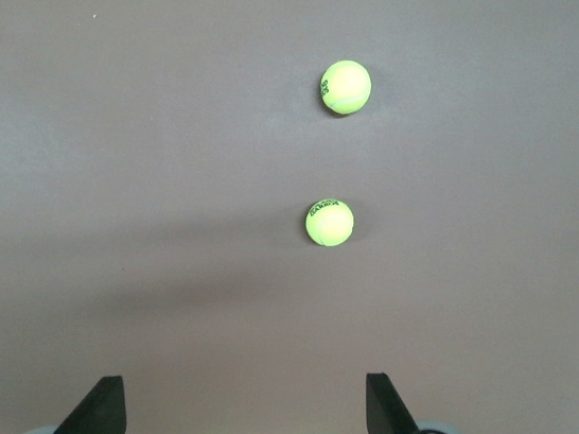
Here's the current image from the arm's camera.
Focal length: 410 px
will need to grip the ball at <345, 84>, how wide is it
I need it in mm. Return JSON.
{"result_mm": 66}
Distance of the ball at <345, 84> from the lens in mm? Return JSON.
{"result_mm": 535}
